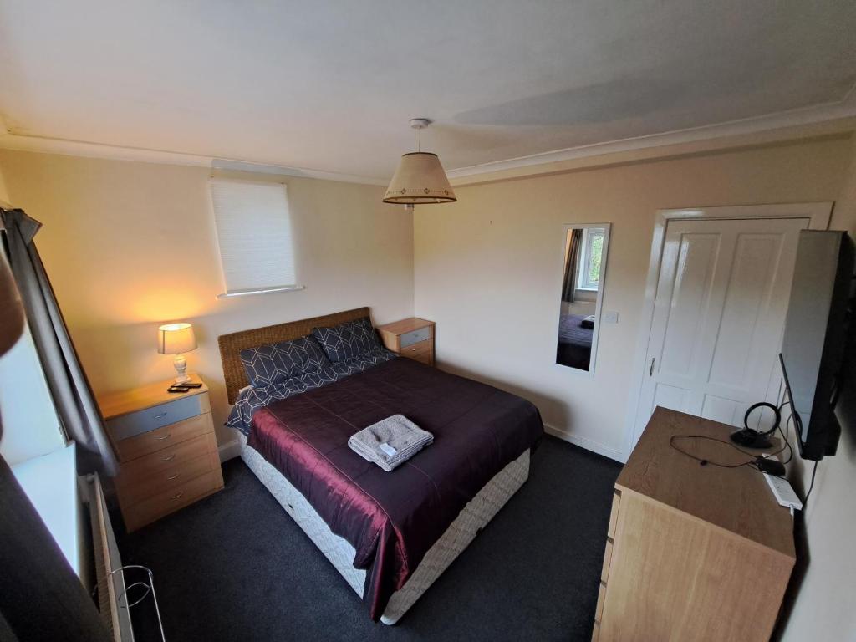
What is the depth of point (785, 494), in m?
1.359
